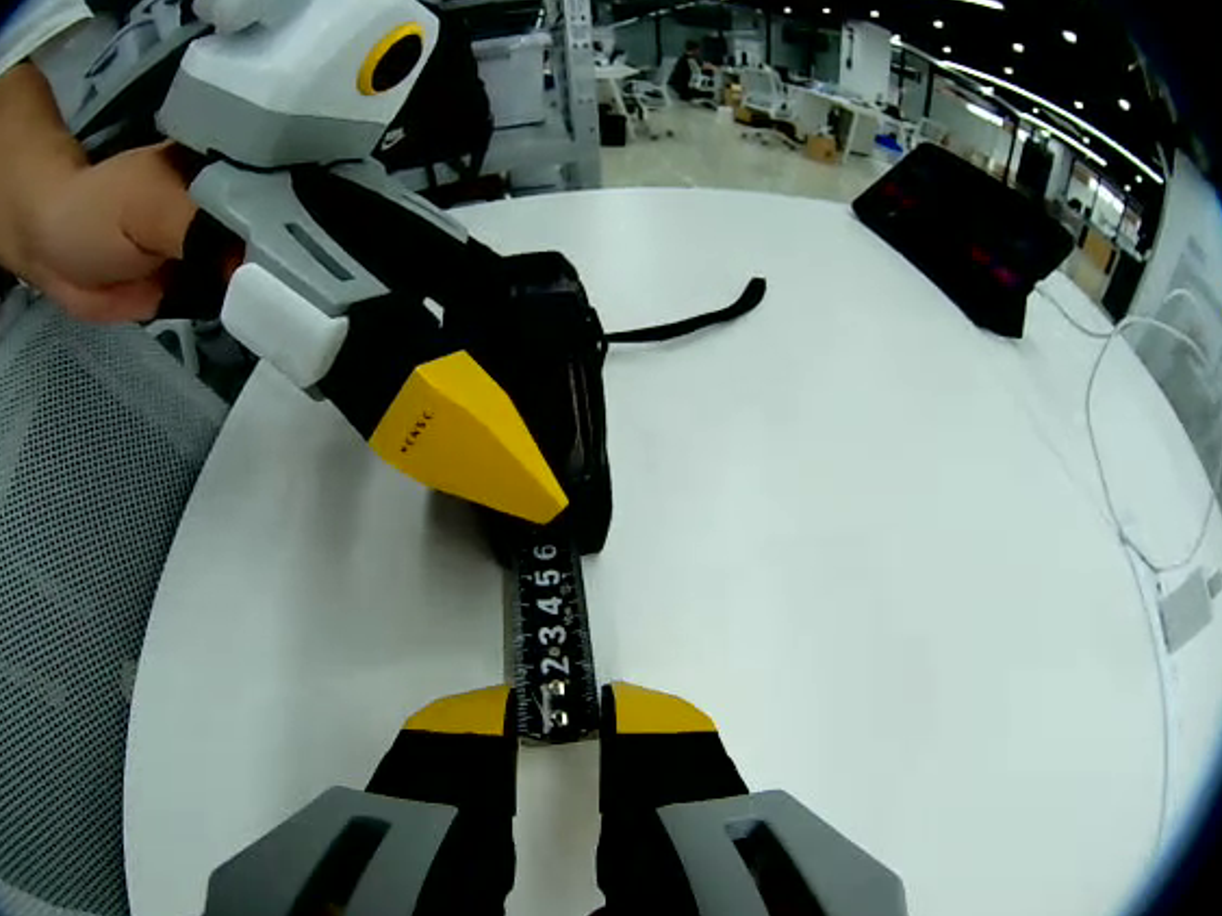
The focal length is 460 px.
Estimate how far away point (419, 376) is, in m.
0.103
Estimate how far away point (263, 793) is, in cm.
10.6
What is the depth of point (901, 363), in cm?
21.8
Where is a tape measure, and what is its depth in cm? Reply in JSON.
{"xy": [548, 619], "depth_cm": 12.2}
